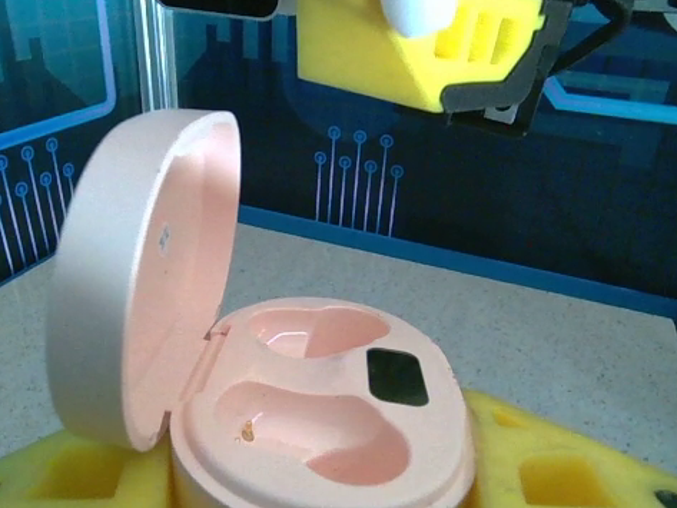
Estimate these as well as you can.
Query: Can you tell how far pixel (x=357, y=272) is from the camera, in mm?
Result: 677 millimeters
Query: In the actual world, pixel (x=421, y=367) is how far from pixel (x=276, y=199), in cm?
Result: 75.4 centimeters
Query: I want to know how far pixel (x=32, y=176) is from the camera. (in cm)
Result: 64.3 centimeters
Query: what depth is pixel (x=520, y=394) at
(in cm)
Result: 50.8 centimeters
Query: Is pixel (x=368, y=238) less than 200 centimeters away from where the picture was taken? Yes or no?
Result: yes
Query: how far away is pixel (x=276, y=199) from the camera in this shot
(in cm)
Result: 82.5 centimeters
